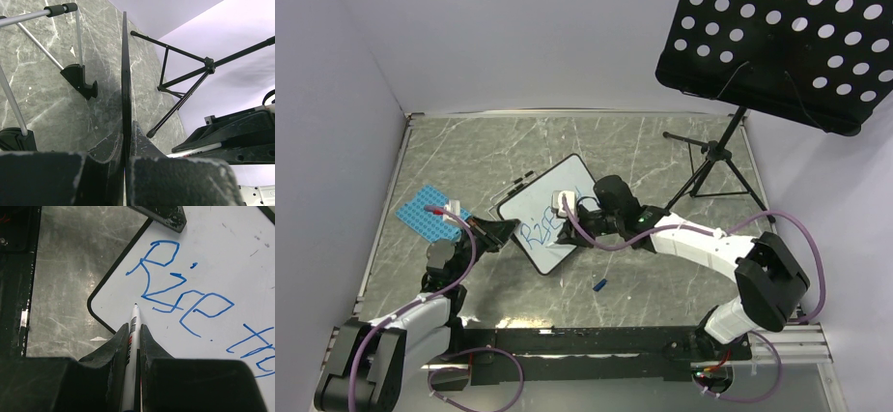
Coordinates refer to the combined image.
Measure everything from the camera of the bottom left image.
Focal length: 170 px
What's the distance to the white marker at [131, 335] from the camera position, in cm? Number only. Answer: 13.4
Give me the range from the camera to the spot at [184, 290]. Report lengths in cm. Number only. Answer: 19.1
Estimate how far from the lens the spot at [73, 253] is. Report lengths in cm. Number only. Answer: 30.6
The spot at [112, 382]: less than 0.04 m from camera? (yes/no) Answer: no
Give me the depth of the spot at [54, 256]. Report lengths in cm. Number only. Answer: 30.3
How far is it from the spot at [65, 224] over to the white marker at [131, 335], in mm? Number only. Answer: 290
